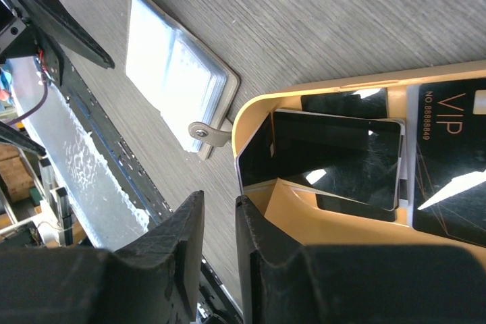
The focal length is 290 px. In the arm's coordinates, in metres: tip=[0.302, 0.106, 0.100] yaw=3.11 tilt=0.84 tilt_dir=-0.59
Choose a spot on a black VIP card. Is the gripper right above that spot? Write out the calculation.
Black VIP card: at (463, 206)
Where the gripper would land: (302, 152)
Error right in the picture ≈ 0.092 m
Error up in the picture ≈ -0.002 m
Picture right, in the arm's axes = (cos(yaw), sin(yaw)) = (cos(3.11), sin(3.11)) = (-1.000, 0.032)
Picture up, in the arm's axes = (-sin(yaw), cos(yaw)) = (-0.032, -1.000)
Move = error right × picture right + error up × picture up = 0.092 × (-1.000, 0.032) + (-0.002) × (-0.032, -1.000) = (-0.092, 0.005) m
Target = tip + move = (0.302, 0.106) + (-0.092, 0.005) = (0.210, 0.111) m
Length of the move = √((-0.092)² + 0.005²) = 0.092 m
Lined up (within 0.02 m)? 0.092 ≥ 0.02, so no
